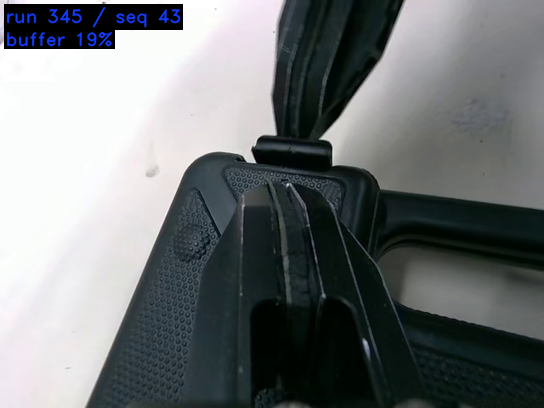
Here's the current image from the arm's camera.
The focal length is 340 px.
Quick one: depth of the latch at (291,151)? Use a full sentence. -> The latch at (291,151) appears at a camera distance of 0.108 m.
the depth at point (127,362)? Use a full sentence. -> By my estimate, point (127,362) is 0.093 m from the camera.
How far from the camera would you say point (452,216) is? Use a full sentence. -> By my estimate, point (452,216) is 0.108 m from the camera.
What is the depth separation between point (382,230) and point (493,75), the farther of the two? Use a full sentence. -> The depth gap between point (382,230) and the farther point (493,75) is 0.060 m.
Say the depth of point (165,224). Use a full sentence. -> The range from the camera to point (165,224) is 0.111 m.
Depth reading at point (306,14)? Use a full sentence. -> The distance between the camera and point (306,14) comes out to 0.096 m.
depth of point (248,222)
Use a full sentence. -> From the lens, point (248,222) is about 0.068 m away.
